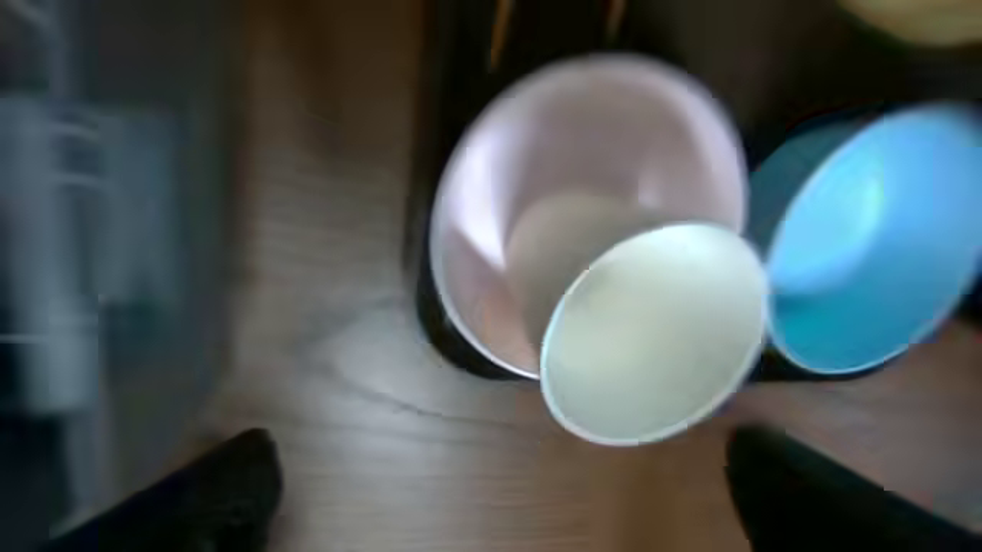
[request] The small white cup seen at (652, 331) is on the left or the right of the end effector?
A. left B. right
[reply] B
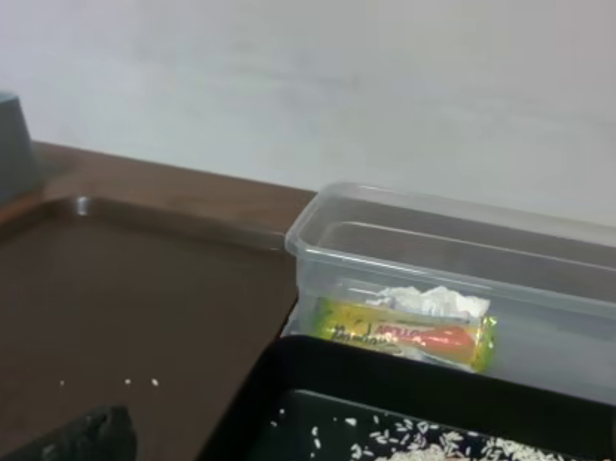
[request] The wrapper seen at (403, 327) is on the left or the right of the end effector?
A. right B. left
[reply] A
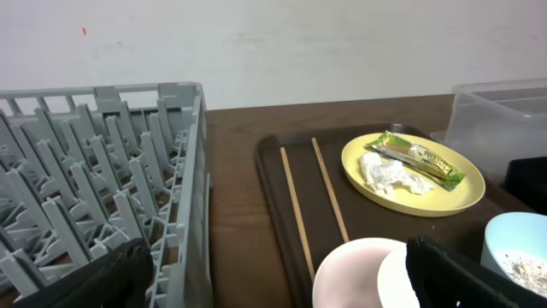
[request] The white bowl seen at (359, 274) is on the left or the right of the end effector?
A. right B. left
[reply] A
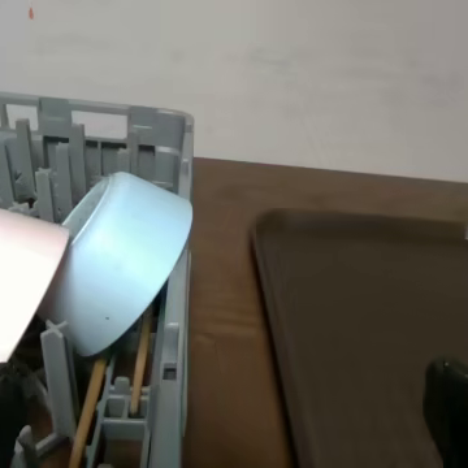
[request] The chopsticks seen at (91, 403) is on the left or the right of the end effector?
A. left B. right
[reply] A
